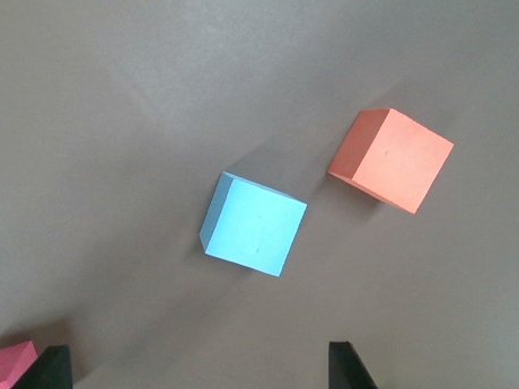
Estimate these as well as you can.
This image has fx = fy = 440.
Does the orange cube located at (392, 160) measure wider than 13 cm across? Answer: no
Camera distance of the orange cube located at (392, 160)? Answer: about 0.331 m
